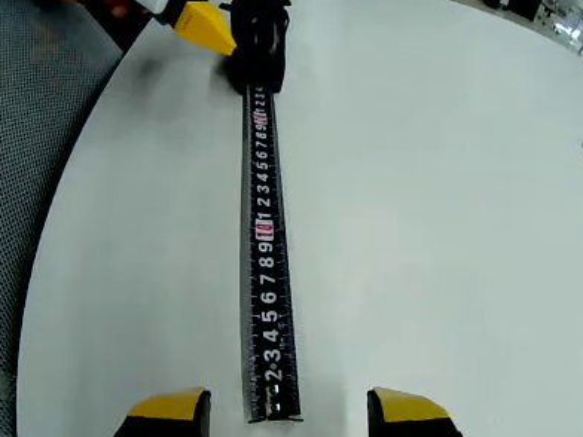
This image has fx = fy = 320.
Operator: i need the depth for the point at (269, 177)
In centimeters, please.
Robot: Approximately 19.8 centimeters.
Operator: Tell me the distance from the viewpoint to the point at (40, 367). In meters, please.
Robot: 0.135 meters, roughly.
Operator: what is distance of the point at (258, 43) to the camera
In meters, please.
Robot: Roughly 0.231 meters.
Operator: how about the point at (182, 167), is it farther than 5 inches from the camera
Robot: Yep
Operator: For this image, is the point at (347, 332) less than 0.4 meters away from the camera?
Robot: Yep
